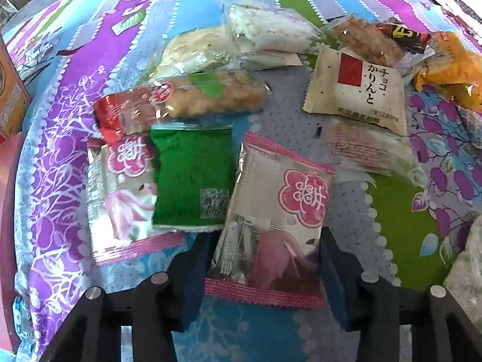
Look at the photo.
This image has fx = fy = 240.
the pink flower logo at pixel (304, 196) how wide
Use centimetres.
Approximately 2.6 cm.
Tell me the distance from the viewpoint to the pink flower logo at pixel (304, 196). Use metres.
Approximately 0.118 m.
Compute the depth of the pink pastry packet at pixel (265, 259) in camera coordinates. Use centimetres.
Approximately 10.3 cm.
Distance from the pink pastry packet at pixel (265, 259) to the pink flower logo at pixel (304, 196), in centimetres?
Approximately 3.7 cm.
